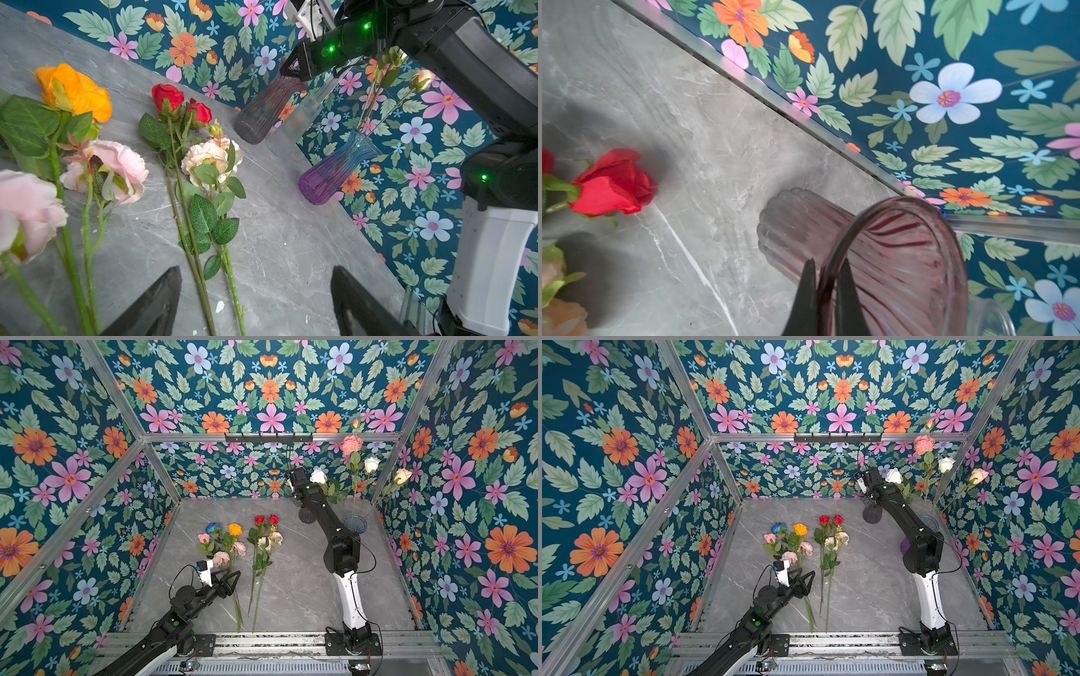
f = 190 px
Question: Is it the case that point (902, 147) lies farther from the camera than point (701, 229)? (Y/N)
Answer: Y

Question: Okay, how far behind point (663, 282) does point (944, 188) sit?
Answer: 0.19 m

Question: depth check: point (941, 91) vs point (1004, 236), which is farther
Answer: Point (1004, 236)

